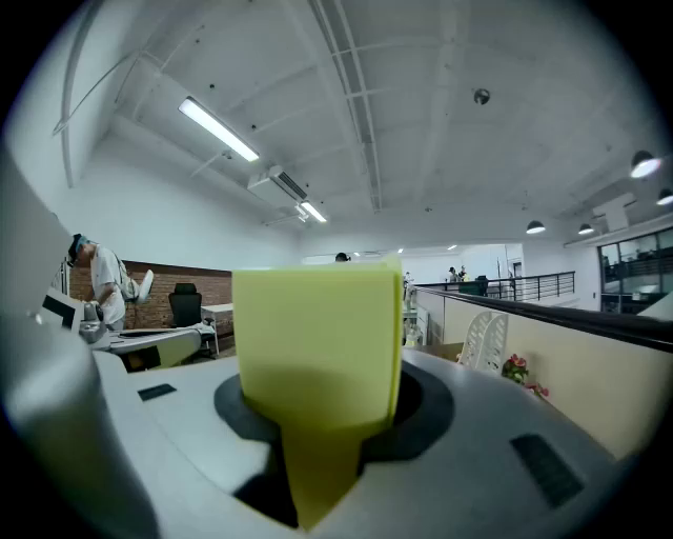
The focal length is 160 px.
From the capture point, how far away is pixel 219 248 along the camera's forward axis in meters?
2.779

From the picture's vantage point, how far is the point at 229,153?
159.8cm

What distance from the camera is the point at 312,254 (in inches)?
218.25

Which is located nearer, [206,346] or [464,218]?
[206,346]

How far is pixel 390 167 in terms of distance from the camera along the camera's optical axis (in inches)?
116.72

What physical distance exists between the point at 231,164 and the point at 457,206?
18.745 ft

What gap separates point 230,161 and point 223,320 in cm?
302.6

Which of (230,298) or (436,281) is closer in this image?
(230,298)

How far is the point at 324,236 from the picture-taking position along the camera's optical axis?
5.384m

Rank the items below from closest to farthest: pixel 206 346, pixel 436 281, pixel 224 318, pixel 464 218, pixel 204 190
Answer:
1. pixel 206 346
2. pixel 204 190
3. pixel 224 318
4. pixel 464 218
5. pixel 436 281

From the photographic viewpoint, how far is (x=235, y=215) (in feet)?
10.200

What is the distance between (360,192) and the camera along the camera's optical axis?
12.486 feet

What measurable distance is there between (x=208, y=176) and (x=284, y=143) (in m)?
1.611

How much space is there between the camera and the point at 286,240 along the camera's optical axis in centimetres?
502.6

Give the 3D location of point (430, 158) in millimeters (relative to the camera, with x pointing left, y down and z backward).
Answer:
(-1848, -2163, -2534)

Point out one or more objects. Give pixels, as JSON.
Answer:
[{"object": "folder", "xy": [314, 346]}, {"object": "file holder", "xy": [483, 340]}]

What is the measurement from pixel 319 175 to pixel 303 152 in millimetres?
707

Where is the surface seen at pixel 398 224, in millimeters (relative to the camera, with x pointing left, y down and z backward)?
(-1835, -1288, -4585)
